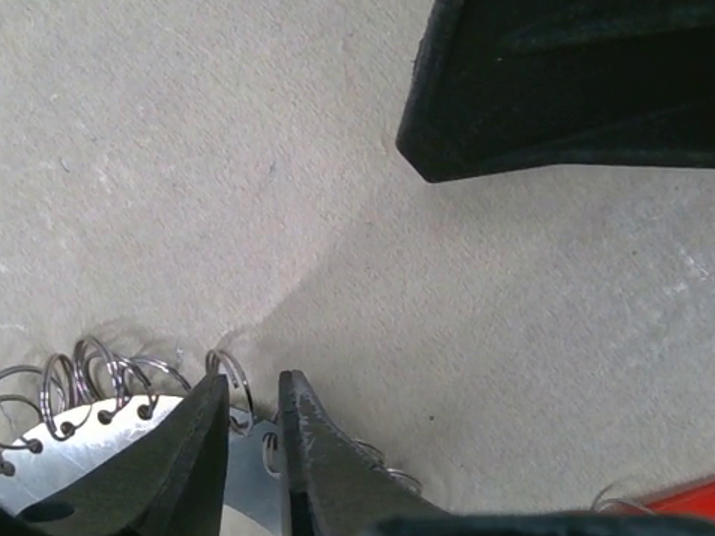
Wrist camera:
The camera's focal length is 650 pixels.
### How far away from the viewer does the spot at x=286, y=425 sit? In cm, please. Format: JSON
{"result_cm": 11.4}

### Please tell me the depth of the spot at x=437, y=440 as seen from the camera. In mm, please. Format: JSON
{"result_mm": 164}

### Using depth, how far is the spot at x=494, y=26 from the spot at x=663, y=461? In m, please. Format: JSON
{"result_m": 0.118}

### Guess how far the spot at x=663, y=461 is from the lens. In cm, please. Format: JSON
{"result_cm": 16.0}

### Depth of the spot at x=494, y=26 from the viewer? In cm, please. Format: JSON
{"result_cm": 9.1}

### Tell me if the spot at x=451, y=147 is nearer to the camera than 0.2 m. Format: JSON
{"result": true}

